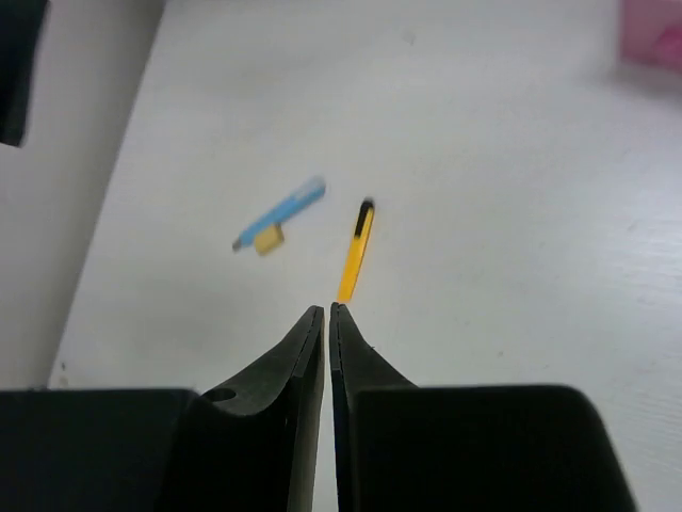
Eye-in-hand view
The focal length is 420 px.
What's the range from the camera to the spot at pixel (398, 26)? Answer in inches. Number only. 17.7
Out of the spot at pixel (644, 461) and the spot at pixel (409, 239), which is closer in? spot at pixel (644, 461)
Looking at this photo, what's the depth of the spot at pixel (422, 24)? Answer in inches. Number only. 17.0
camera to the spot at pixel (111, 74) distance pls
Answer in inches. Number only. 29.5
